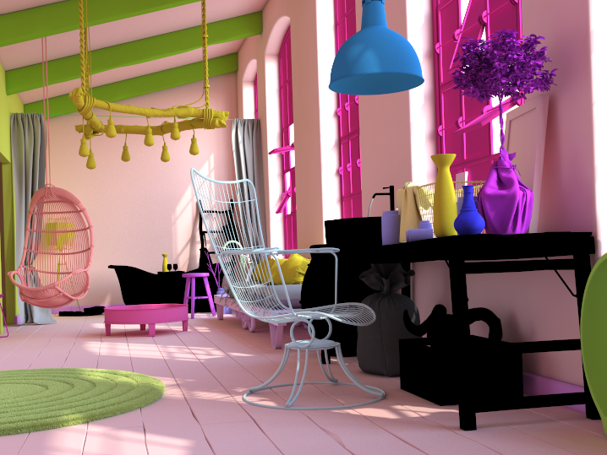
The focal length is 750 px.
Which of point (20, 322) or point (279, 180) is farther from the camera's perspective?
point (279, 180)

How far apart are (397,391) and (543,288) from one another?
37.2 inches

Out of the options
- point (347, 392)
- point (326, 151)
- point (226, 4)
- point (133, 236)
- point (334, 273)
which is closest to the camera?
point (347, 392)

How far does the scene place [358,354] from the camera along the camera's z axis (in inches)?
186

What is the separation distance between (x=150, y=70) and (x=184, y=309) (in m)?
5.24

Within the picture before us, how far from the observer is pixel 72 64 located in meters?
9.62

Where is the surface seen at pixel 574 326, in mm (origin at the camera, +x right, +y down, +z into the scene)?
(1257, 461, 3525)

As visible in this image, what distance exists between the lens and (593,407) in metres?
3.27

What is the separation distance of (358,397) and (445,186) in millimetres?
1220

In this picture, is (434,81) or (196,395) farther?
(434,81)

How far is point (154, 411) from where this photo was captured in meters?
3.67

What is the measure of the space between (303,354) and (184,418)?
7.51 feet

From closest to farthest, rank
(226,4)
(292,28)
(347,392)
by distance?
(347,392) → (292,28) → (226,4)

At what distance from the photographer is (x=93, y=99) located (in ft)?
22.9

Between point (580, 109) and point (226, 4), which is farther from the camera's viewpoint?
point (226, 4)

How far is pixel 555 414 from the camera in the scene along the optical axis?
340cm

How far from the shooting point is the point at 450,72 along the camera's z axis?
16.5 feet

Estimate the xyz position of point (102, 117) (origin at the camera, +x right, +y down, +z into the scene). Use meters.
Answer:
(-3.18, -1.74, 11.83)

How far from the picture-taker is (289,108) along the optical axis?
981 centimetres

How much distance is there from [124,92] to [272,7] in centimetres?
329

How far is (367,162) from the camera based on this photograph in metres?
6.26

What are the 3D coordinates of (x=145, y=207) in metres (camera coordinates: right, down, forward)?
(-2.53, -0.32, 11.93)

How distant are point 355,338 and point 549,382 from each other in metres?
1.97
